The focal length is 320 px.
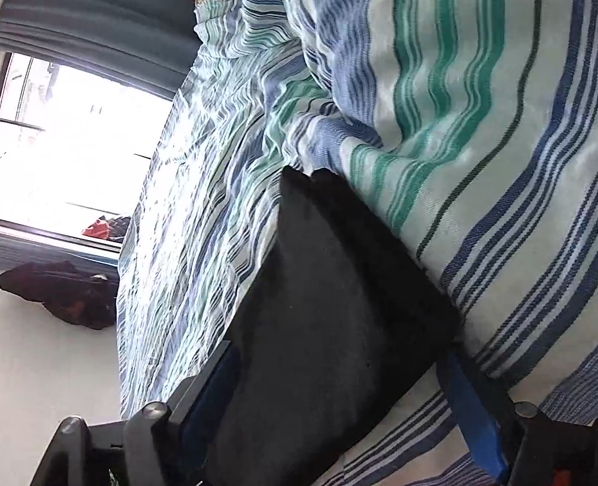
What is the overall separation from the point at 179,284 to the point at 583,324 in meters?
0.62

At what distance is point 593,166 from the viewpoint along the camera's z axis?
0.07m

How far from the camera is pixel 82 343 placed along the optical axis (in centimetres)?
238.9

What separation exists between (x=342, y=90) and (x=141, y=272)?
118.1 centimetres

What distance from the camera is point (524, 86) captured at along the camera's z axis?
0.09 m

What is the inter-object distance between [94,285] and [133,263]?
154.2cm

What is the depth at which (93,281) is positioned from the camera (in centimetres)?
252.8

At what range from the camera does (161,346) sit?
2.099 ft

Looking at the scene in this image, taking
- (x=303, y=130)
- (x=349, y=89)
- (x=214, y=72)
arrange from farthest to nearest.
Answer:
(x=214, y=72) > (x=303, y=130) > (x=349, y=89)

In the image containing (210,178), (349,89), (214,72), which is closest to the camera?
(349,89)

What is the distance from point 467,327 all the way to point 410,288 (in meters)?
0.03

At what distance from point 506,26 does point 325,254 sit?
133 millimetres

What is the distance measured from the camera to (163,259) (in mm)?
793

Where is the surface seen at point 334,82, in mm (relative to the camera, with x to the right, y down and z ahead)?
(20, -102, 182)

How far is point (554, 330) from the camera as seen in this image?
0.08 m

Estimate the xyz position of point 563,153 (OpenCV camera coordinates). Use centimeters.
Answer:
(9.0, -3.3, 7.8)

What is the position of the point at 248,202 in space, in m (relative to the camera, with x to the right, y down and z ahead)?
(-0.054, -0.042, 0.328)

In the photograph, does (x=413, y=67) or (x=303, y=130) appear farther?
(x=303, y=130)

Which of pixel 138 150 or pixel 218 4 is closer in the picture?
pixel 218 4

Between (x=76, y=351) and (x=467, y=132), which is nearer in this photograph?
(x=467, y=132)

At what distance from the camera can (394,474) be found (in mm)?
129

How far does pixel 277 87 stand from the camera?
332 millimetres

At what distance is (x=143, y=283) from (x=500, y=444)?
3.747 ft
